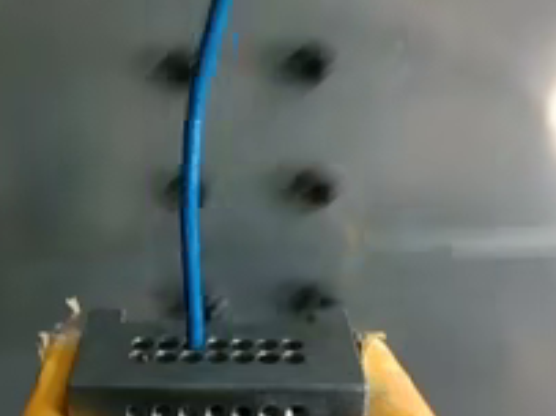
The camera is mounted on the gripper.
Range to the grey connector at pixel <217, 381>, in cm? I'd say 11 centimeters.
Quick one: depth of the point at <480, 42>, in cm? It's roughly 20 centimeters from the lens.
Guess how far the point at <371, 69> is from the lens. (in cm) The camera is 20 centimeters from the point at <371, 69>.
Say the depth of the point at <351, 414>. (in cm) Depth: 11 centimeters.
What's the distance from my viewpoint to the point at <135, 250>, in cm? 21 centimeters.
What depth does the camera see the point at <335, 255> at, in cm? Estimated at 21 centimeters.
What's the distance from my viewpoint to the point at <398, 17>, in cm? 20 centimeters, roughly.
For this image, determine the depth of the point at <275, 39>. (in cm) Its depth is about 20 centimeters.
